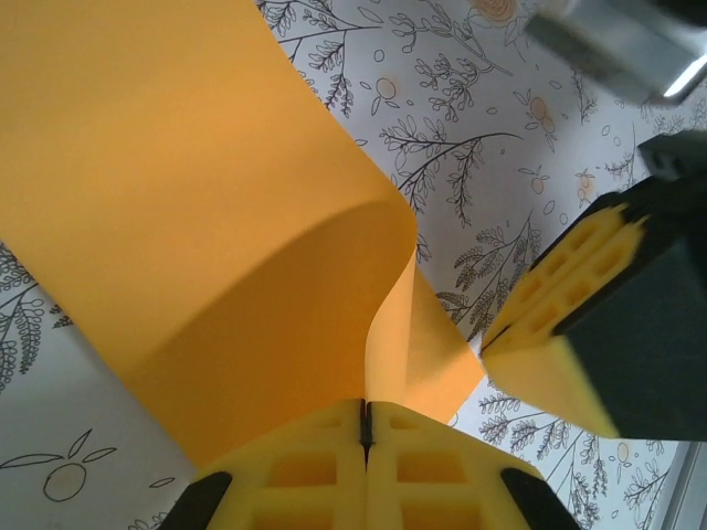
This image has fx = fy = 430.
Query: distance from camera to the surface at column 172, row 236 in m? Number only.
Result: 0.120
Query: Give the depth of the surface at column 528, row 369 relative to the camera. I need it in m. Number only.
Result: 0.124
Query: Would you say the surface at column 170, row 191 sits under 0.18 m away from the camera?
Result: Yes.
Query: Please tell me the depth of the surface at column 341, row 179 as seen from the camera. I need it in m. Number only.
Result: 0.151
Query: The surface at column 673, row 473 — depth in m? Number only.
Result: 0.226
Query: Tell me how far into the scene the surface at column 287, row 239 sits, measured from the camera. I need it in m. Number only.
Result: 0.138
